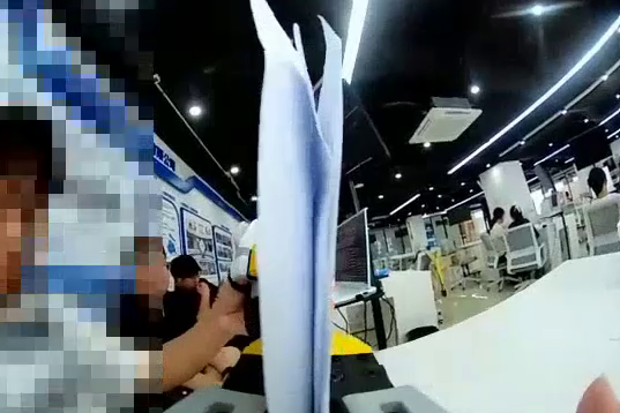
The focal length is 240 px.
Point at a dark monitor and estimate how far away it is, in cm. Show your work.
Location: (352, 237)
Opposite edges: (353, 216), (353, 282)
Size in the image = 282 - 216 = 66 px
True size: about 22.4 cm
Depth = focal length * true size / size in the image = 240 * 22.4 / 66 = 81.5 cm
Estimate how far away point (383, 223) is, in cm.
488.6
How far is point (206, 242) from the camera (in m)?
3.221
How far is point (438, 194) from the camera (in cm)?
482.2
